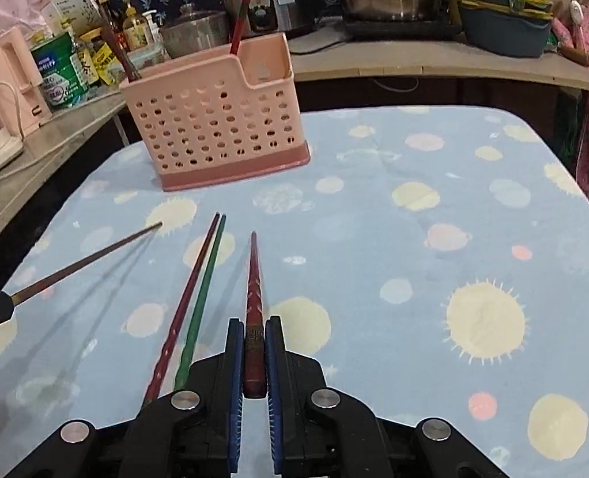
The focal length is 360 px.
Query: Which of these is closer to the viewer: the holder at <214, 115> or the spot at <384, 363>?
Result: The spot at <384, 363> is nearer the lens.
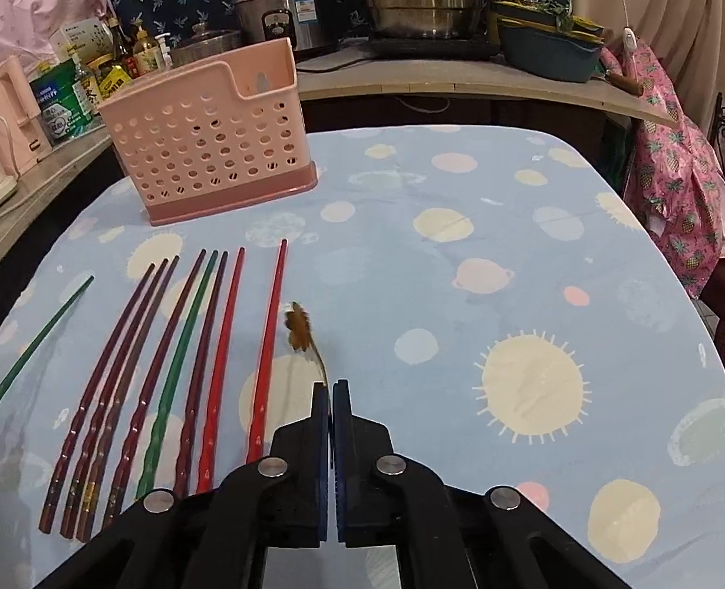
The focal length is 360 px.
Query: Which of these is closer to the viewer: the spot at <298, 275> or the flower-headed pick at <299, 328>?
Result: The flower-headed pick at <299, 328> is nearer the lens.
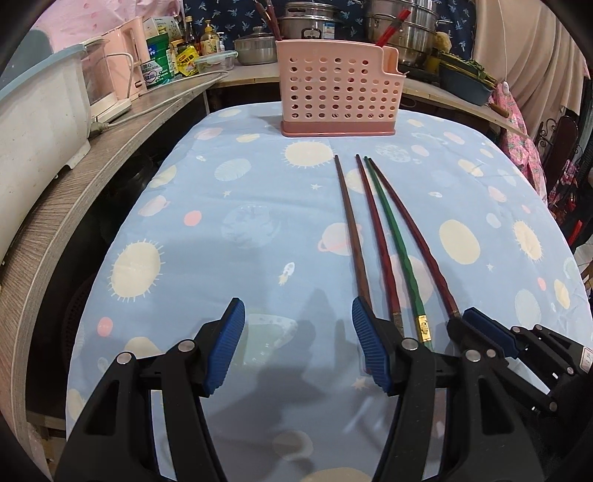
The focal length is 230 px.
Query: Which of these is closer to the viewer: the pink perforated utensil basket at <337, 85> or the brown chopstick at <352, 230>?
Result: The brown chopstick is nearer the lens.
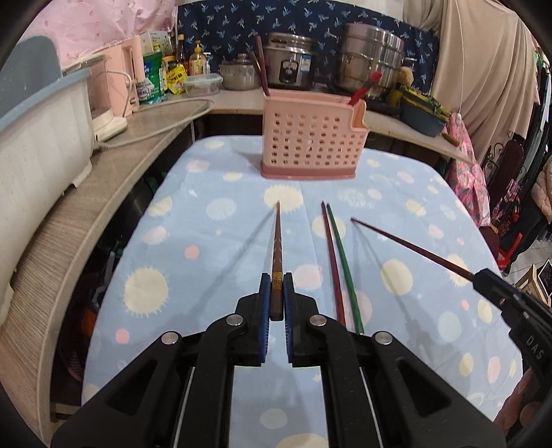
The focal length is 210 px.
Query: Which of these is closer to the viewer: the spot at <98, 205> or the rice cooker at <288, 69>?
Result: The spot at <98, 205> is nearer the lens.
